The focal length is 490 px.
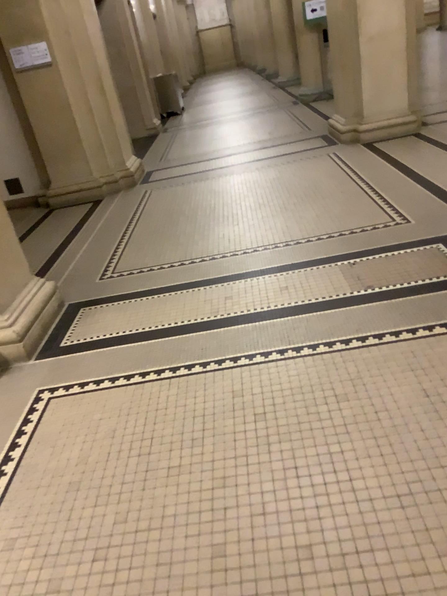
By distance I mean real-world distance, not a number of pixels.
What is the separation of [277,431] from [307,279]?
1.36 meters

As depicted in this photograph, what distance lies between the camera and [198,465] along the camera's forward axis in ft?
6.12

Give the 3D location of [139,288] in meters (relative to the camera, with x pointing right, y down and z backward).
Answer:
(-0.58, -0.02, -3.45)

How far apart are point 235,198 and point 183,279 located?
1.78 metres

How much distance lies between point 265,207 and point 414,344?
2.55m

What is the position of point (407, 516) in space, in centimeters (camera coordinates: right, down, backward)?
(57, 70, -151)

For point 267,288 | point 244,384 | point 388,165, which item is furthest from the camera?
point 388,165

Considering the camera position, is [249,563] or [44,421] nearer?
[249,563]

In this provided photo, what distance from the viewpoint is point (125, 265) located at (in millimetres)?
3906

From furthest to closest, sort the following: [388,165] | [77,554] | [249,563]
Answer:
[388,165] → [77,554] → [249,563]

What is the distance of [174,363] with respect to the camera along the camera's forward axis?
8.31 feet

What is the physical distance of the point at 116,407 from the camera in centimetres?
229

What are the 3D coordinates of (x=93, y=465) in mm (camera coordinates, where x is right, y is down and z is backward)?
(-520, 701, -1971)

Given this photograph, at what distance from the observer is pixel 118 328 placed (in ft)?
9.82

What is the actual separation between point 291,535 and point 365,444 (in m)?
0.46

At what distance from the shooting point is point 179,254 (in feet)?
12.9

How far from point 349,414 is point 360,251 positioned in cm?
162

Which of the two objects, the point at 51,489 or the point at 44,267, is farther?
the point at 44,267

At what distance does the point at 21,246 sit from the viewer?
14.7ft

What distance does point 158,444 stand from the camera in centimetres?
201

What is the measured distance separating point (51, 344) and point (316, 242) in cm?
198

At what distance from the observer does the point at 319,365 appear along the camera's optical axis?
2.29 meters

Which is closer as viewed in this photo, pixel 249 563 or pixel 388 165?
pixel 249 563
